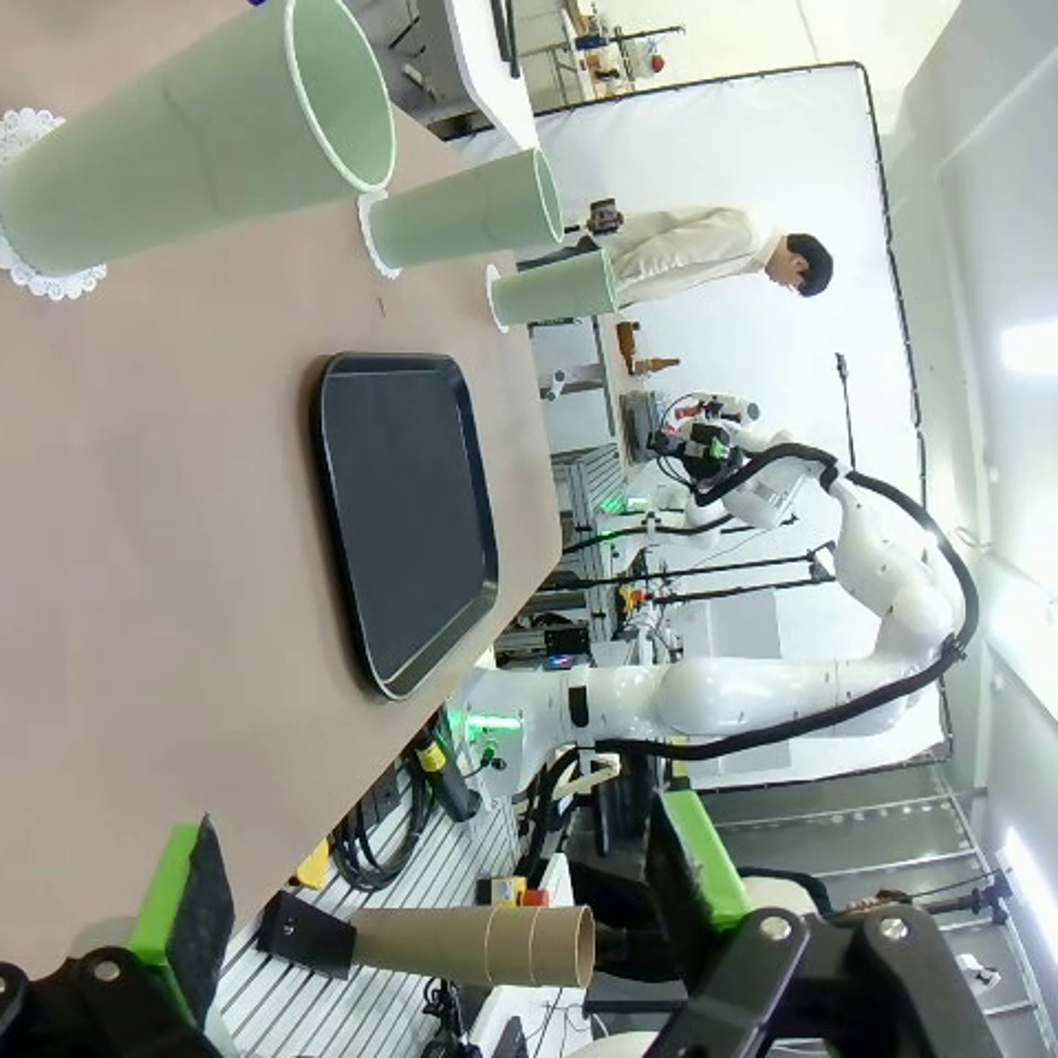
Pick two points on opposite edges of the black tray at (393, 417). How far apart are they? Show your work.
Actual size ≈ 27.7 cm
Opposite edges: (379, 356), (437, 661)
Size in the image = sqrt((437 - 379)^2 + (661 - 356)^2) = 310 px
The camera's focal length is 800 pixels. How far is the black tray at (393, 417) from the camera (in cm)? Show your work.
Depth = focal length * actual size / size in the image = 800 * 27.7 / 310 = 71.5 cm
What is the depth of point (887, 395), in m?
3.31
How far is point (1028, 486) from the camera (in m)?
3.45
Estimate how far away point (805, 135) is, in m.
3.02
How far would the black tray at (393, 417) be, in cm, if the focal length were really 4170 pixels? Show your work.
Depth = focal length * actual size / size in the image = 4170 * 27.7 / 310 = 372.6 cm
